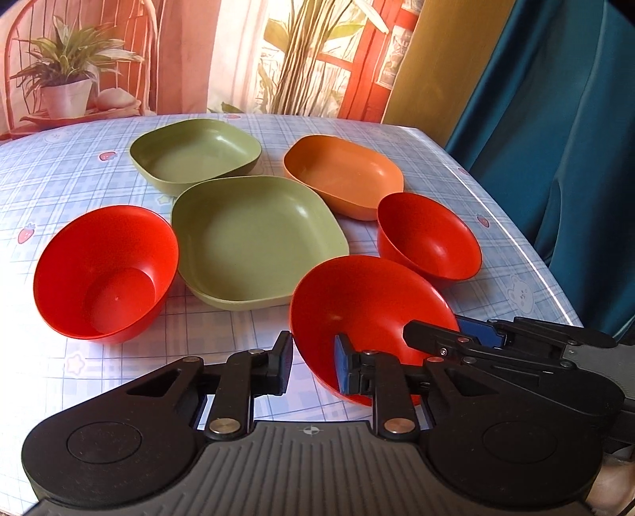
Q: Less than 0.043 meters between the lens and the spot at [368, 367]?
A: No
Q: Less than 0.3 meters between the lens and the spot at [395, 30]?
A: No
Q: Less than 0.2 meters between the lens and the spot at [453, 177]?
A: No
